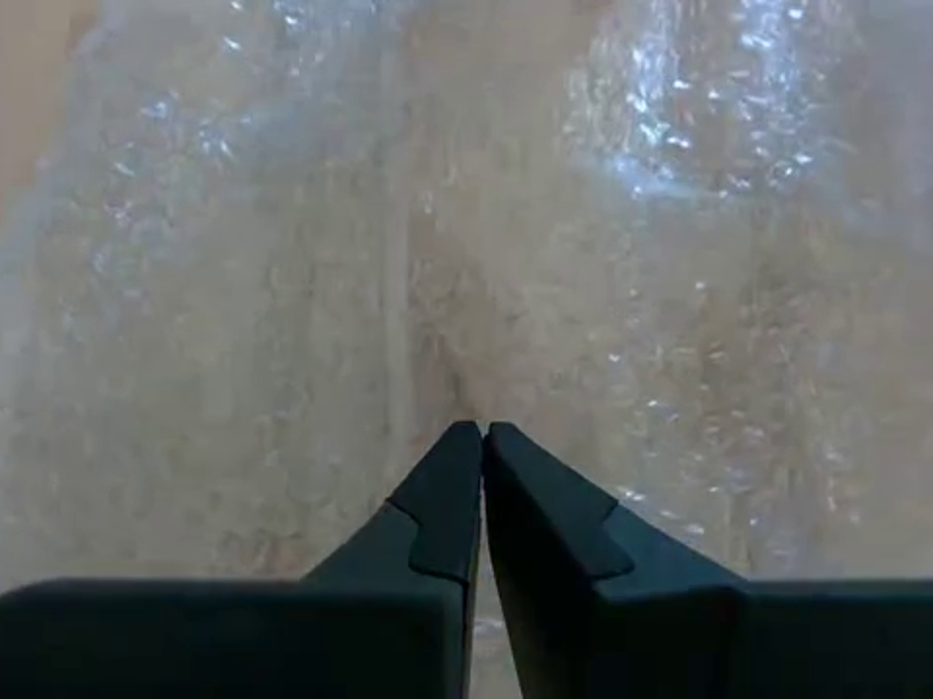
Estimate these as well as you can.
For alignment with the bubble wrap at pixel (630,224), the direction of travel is right.
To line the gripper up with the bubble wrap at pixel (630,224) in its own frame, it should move 3.8 cm right and 3.0 cm up.
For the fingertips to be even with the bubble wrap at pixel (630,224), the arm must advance 6.5 cm.
